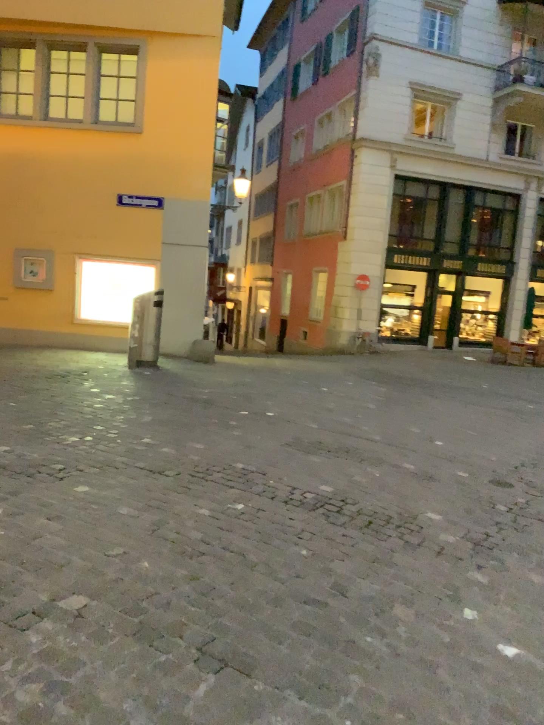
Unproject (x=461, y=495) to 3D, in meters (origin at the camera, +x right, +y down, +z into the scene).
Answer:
(1.31, 0.97, 4.14)

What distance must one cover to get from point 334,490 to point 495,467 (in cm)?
161

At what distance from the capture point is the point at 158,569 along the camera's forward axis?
273 cm

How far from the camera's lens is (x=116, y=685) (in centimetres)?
194

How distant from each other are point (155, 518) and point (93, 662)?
1.28m

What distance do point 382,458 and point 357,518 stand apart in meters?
1.37

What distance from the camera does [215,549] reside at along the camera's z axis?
298 cm

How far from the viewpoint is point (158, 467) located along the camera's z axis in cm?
425

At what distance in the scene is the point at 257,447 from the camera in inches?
195

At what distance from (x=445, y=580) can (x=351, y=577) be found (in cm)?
45

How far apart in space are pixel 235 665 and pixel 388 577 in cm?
100

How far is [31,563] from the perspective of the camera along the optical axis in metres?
2.72

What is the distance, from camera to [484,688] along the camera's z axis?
210 centimetres

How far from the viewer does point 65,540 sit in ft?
9.75

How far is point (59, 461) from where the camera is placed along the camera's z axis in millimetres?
4250

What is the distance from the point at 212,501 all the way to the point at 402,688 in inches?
70.9

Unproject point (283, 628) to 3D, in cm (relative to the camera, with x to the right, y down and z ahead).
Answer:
(5, 107, 235)

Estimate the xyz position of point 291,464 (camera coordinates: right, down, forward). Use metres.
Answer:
(0.16, 0.83, 4.54)
